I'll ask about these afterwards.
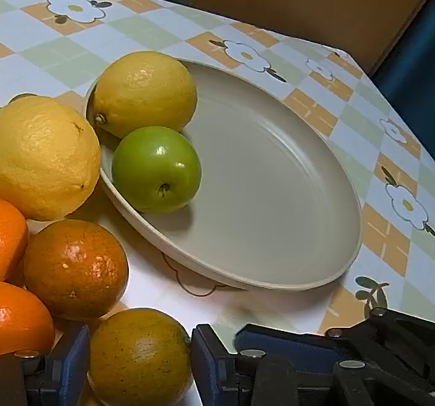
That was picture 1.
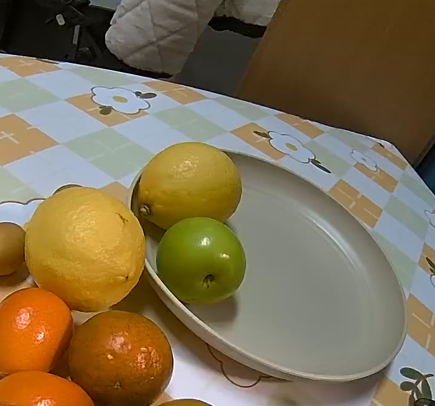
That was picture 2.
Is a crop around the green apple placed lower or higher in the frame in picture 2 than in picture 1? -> Lower
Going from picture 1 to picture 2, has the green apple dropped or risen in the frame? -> Dropped
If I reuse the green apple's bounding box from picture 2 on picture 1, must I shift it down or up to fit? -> Up
